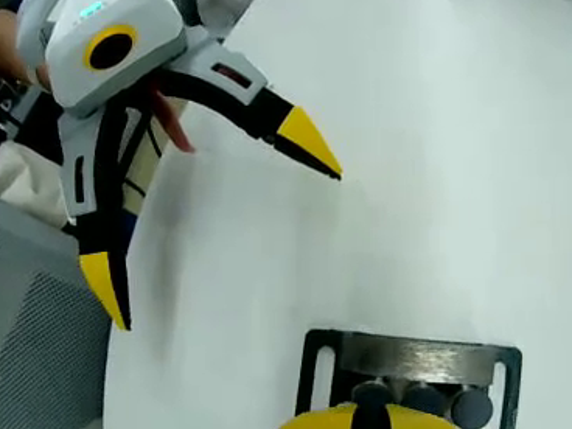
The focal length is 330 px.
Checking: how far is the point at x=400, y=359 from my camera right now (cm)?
Roughly 14.0 cm.
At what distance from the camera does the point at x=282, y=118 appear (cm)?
Roughly 18.3 cm.
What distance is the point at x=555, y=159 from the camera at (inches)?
Roughly 7.7 in.
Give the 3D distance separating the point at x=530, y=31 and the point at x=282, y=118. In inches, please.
Roughly 12.9 in.
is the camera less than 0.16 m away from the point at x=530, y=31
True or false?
False.
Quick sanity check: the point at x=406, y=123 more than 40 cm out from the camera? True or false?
False.
